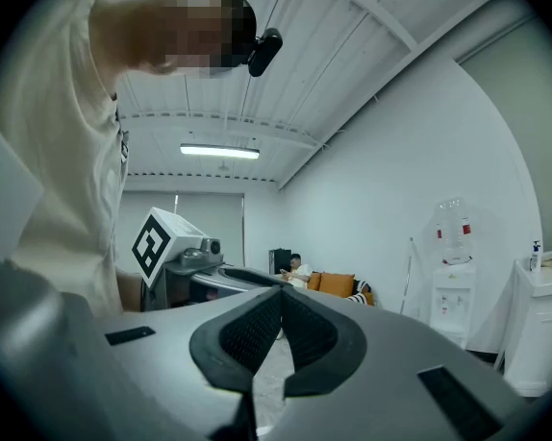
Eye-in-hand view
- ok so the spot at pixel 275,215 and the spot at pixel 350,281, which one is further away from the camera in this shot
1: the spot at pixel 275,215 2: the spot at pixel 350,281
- 1: the spot at pixel 275,215
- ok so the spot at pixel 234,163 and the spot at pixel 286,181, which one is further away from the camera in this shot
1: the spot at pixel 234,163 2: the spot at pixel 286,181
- 2: the spot at pixel 286,181
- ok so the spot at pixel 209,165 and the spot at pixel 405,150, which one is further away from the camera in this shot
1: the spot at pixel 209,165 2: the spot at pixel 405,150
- 1: the spot at pixel 209,165
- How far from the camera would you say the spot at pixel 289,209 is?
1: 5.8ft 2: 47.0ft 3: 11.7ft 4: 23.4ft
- 3: 11.7ft
